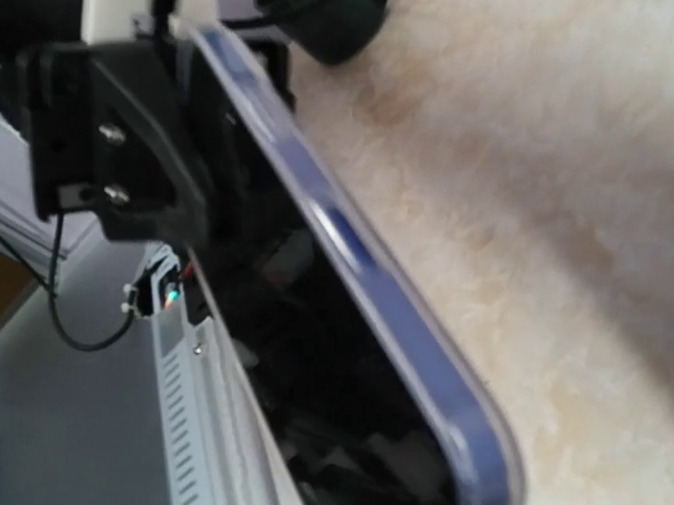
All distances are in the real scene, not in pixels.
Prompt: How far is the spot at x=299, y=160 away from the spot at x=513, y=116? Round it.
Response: Estimated: 31 centimeters.

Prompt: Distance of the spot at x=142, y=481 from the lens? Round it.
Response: I'd estimate 46 centimeters.

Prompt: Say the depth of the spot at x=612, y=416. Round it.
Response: The depth is 27 centimeters.

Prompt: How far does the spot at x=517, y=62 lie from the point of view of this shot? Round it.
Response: It's roughly 42 centimeters from the lens.

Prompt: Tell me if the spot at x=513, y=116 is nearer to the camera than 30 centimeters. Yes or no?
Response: no

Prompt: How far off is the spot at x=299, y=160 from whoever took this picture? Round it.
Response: Its depth is about 12 centimeters.

